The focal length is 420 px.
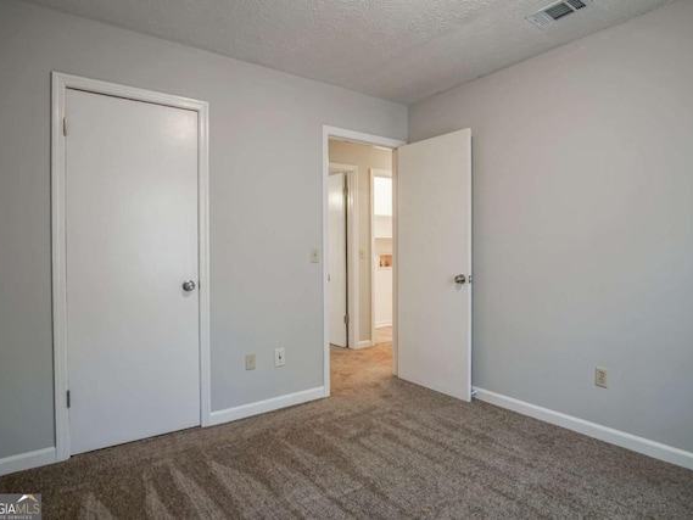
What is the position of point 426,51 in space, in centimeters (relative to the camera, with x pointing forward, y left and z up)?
(266, -51, 133)

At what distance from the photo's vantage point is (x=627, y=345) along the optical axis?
2344mm

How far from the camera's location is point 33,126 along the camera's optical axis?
7.16 feet

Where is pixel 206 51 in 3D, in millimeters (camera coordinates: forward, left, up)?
(2681, 891, 1326)

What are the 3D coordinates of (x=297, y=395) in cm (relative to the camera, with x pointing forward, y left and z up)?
(309, 36, -100)

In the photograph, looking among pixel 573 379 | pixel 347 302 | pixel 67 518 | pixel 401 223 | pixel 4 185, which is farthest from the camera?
pixel 347 302

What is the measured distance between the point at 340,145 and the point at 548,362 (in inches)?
119

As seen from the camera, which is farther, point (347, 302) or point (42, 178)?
point (347, 302)

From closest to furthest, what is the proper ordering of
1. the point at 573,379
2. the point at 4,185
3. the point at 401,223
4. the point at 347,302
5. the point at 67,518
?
1. the point at 67,518
2. the point at 4,185
3. the point at 573,379
4. the point at 401,223
5. the point at 347,302

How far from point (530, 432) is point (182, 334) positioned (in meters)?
2.24

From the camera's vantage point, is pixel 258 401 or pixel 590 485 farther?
pixel 258 401

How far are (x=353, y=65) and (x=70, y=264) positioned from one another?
2141 millimetres

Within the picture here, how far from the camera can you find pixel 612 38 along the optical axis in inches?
92.8

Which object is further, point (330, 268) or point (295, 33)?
point (330, 268)

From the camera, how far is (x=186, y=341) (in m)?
2.64

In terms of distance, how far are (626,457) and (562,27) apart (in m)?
2.41

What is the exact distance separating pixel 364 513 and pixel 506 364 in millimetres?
1630

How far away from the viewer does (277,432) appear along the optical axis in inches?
102

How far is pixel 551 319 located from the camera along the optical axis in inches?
106

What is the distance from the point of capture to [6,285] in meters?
2.13

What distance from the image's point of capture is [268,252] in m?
2.95

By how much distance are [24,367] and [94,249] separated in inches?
27.0

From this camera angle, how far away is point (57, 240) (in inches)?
88.3
